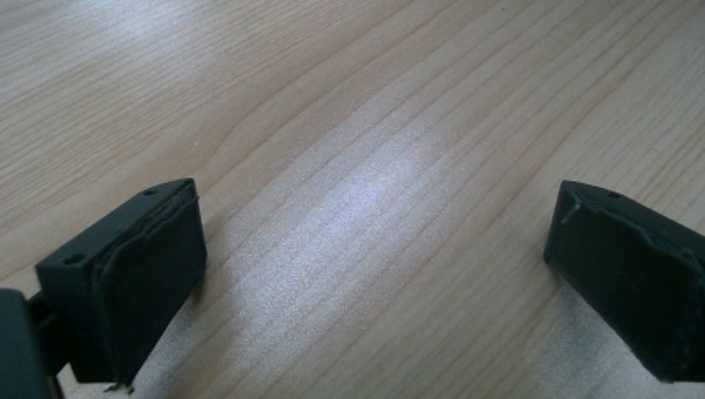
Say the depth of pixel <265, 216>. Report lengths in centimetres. About 10.5 cm.
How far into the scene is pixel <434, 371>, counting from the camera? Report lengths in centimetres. Roughly 9.0 cm.
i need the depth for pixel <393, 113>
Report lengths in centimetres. It's roughly 11.9 cm from the lens.
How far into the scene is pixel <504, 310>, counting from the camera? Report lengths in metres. Roughly 0.096 m.
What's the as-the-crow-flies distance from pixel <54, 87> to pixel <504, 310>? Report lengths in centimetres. About 15.9 cm apart.
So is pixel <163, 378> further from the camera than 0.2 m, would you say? no
